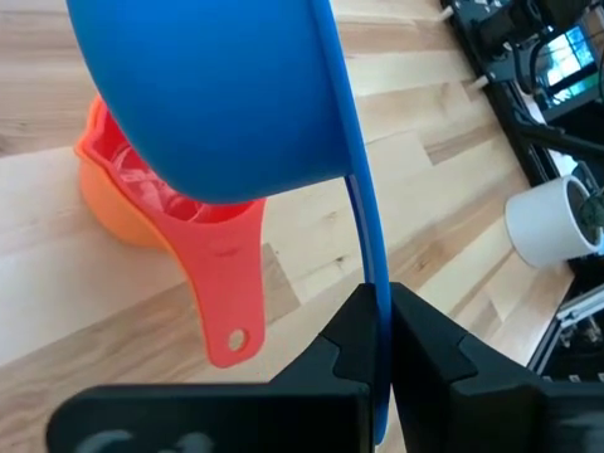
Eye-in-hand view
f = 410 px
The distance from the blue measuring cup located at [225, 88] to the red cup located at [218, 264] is 10.4 centimetres.
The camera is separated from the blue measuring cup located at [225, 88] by 8.1 centimetres.
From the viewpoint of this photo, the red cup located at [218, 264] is 17.3 centimetres away.
